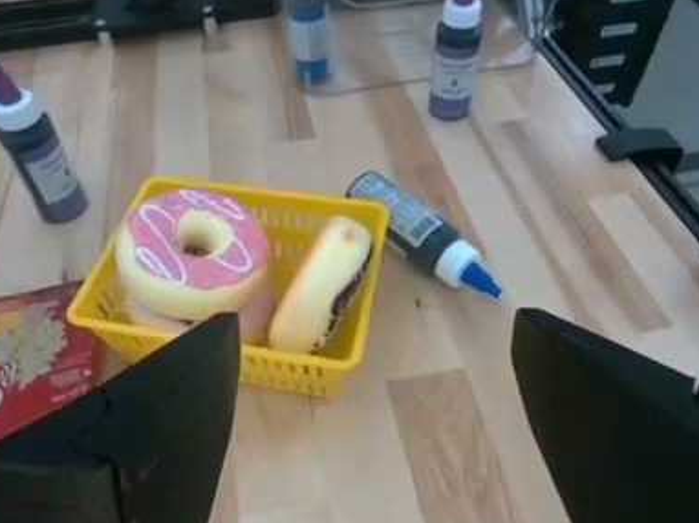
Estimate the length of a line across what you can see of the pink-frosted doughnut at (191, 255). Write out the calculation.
Actual size ≈ 8.0 cm
Edge pixels: (116, 254), (268, 254)
Size in pixels = 268 − 116 = 152 px
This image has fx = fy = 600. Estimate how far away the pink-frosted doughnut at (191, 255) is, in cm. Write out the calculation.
Distance = focal length × actual size ÷ size in pixels = 600 × 8.0 ÷ 152 = 31.6 cm
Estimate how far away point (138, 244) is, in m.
0.312
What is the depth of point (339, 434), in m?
0.317
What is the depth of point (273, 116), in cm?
51.6
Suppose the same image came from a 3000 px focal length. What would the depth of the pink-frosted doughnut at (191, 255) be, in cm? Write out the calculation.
Distance = focal length × actual size ÷ size in pixels = 3000 × 8.0 ÷ 152 = 157.9 cm
